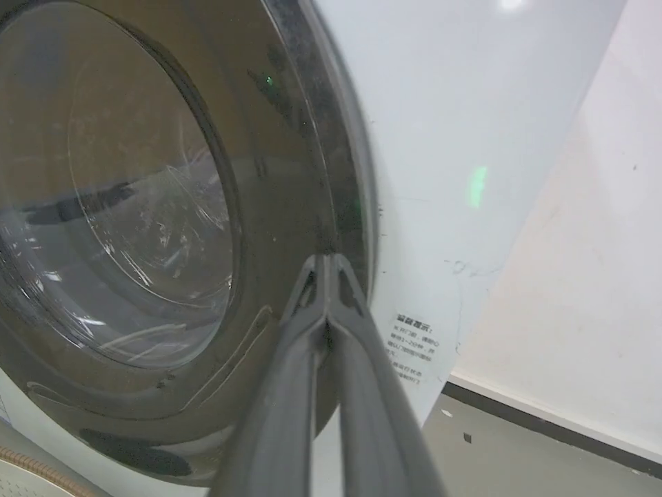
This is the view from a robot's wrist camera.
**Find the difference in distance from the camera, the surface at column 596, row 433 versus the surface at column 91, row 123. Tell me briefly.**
Close to 47 centimetres.

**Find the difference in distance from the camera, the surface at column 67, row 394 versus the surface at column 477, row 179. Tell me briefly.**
Close to 16 centimetres.

